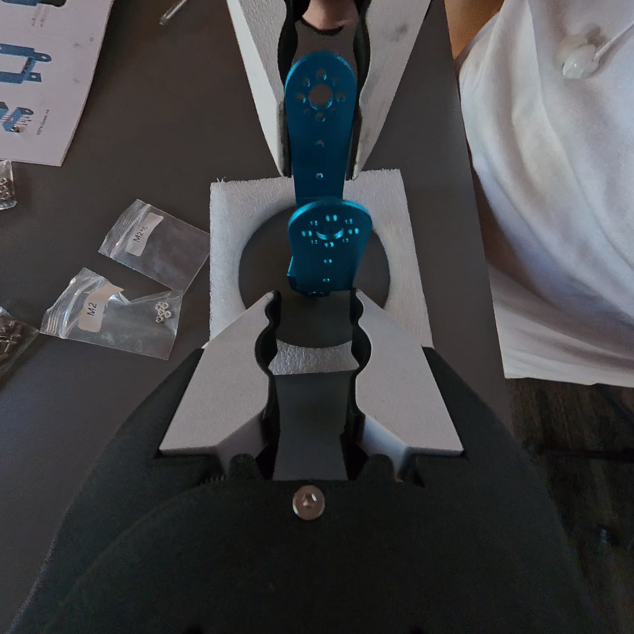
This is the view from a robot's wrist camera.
dist the surface at [421, 350] to the surface at [584, 386]?
~1562 millimeters
dist the surface at [209, 332] to the surface at [259, 4]?
~138 millimeters
dist the surface at [106, 338] to the surface at [81, 398]?
~36 millimeters
Depth of the surface at [209, 332] from the viewer?
~152 millimeters
Which of the surface at [584, 386] and the surface at [489, 341] is the camera farther from?
The surface at [584, 386]
Give the depth of the surface at [81, 398] relative to the camera.
~145 millimeters
So how far away from us is the surface at [259, 4] in this picture?
~92 millimeters
